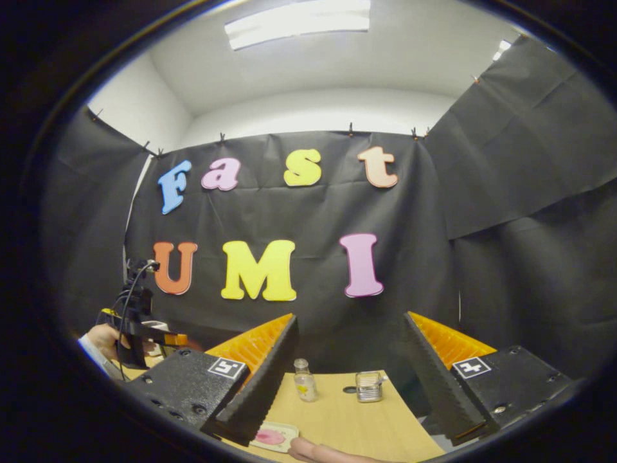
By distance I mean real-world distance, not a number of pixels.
How far apart, point to point, are the spot at pixel (320, 175) and the spot at pixel (180, 309)?
Answer:
104.8 cm
Please estimate how far the spot at pixel (189, 134) lies from the spot at pixel (297, 98).
Answer:
125.9 cm
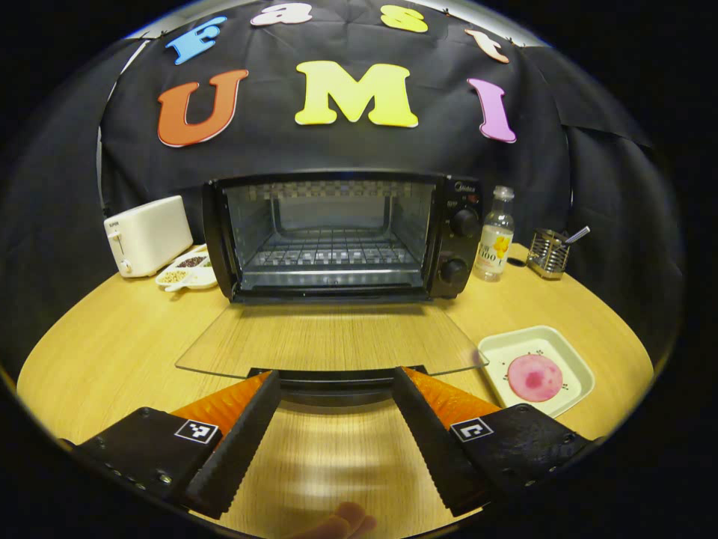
How far apart, point to point, are the spot at pixel (239, 378) and the spot at pixel (321, 435)?
Answer:
10.2 cm
Please estimate how far the spot at pixel (494, 236) lies from the spot at pixel (345, 172).
Answer:
27.4 cm
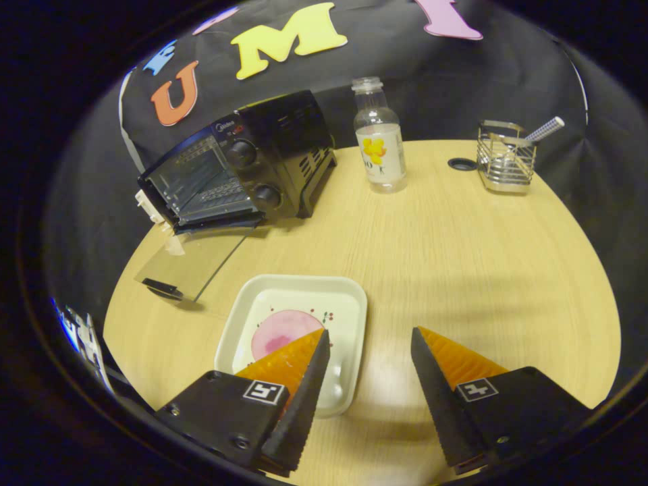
How far apart, point to point, are the spot at pixel (482, 223) and the spot at pixel (419, 279)?
Answer:
12.3 cm
Please estimate how far the spot at pixel (390, 162) lies from the spot at pixel (224, 212).
Answer:
28.4 cm
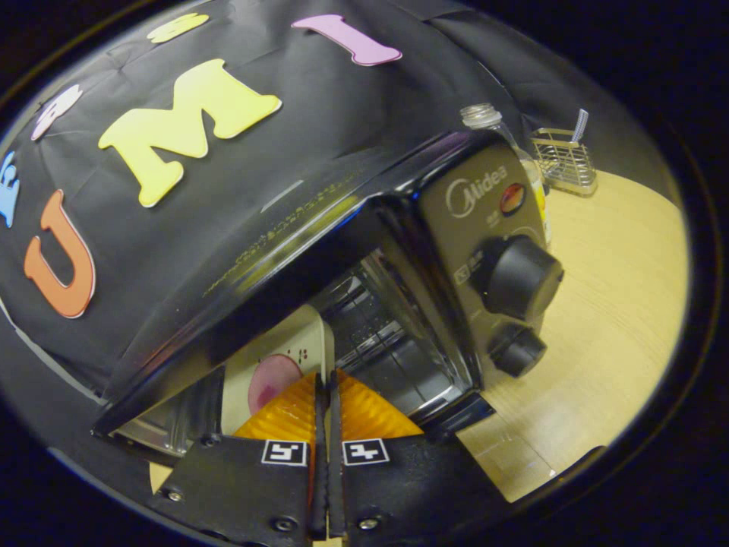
How far apart, point to point, are the spot at pixel (467, 291) and the spot at pixel (499, 403)?
Answer:
15.0 cm
Please estimate how far the spot at pixel (327, 350) lies from the spot at pixel (346, 153).
Answer:
42.8 cm
